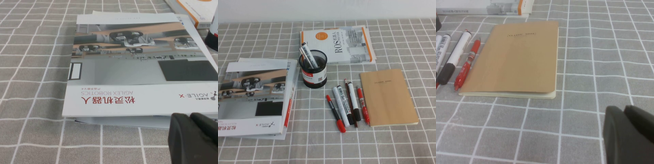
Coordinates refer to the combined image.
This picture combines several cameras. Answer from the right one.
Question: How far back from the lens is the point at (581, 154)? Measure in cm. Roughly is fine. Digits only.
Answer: 23

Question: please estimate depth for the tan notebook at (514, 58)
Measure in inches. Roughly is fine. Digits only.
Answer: 14

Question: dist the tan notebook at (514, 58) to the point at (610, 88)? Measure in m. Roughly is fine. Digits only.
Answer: 0.16

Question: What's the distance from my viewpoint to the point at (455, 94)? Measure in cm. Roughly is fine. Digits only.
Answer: 30

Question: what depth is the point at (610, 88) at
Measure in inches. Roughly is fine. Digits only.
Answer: 12

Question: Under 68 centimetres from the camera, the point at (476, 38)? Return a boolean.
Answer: True

